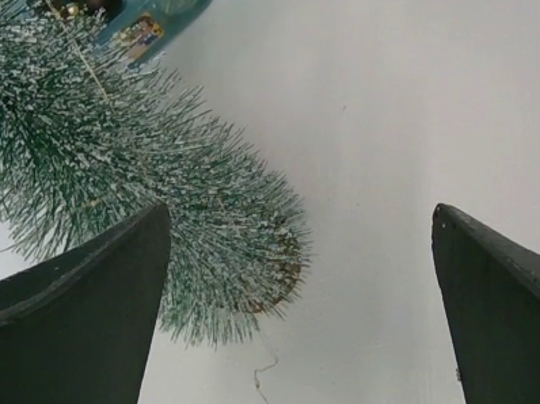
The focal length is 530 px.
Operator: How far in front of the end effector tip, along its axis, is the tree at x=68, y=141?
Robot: 6 cm
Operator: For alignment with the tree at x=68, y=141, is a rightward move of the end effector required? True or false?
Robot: false
